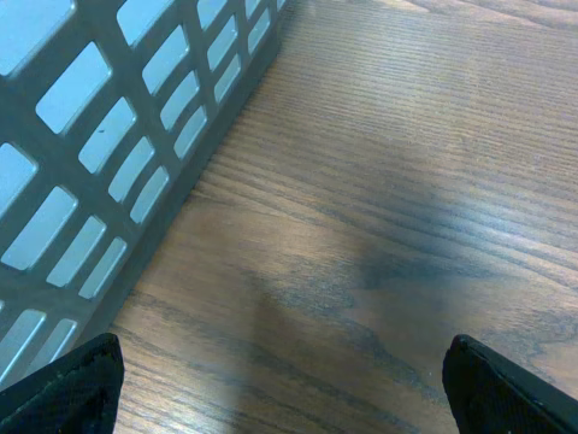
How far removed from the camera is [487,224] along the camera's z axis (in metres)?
0.20

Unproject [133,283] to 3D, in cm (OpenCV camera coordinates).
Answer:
(-8.0, 3.4, 19.9)

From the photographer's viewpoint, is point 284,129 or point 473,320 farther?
point 284,129

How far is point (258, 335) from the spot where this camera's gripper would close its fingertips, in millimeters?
95

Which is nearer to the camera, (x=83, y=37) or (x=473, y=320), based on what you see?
(x=83, y=37)

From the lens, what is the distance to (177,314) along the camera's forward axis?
0.633 ft

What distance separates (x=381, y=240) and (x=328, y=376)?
2.82 inches

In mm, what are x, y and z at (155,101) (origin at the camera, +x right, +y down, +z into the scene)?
(-55, -47, 158)

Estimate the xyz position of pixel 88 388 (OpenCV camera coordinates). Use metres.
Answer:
(-0.042, 0.036, 0.081)

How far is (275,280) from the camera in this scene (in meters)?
0.20

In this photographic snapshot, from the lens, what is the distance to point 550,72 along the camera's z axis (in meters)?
0.24

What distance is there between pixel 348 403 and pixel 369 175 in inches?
4.59

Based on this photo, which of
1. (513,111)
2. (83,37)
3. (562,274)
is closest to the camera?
(83,37)

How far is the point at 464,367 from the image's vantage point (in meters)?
0.09

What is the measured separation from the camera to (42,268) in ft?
0.43

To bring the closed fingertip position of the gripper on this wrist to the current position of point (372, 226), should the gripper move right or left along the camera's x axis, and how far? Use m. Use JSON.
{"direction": "right", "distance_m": 0.047}

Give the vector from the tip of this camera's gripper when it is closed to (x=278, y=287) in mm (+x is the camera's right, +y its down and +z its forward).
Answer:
(-2, 1, 100)

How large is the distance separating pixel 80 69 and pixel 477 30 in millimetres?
267

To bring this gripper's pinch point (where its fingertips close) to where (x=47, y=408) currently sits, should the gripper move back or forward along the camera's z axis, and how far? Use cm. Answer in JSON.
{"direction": "back", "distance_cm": 2.7}

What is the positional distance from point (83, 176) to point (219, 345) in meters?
0.10

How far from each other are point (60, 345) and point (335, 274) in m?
0.13

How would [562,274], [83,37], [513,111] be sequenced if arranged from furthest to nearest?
[513,111], [562,274], [83,37]

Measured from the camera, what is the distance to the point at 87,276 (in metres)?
0.16

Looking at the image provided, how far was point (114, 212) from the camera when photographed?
162 mm

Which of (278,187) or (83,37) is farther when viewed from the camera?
(278,187)

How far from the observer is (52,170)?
0.394 feet

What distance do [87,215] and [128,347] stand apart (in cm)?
7.7
